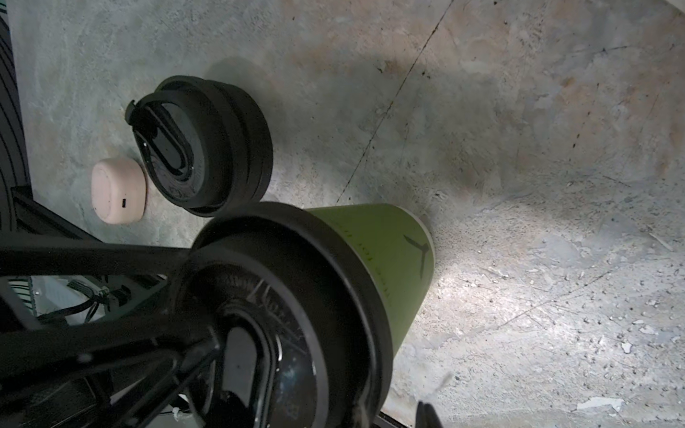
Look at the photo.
Along the camera's viewing axis, the round black plastic sip lid at (x=273, y=343) is 9.6 cm out.
Along the camera's viewing axis, point (x=506, y=6) is 15.3 cm out.
Along the camera's viewing axis, point (x=597, y=150) is 14.0 cm out.
Along the camera's viewing axis, point (x=474, y=259) is 17.8 cm out.
Along the camera's viewing axis, point (x=553, y=183) is 15.2 cm out.
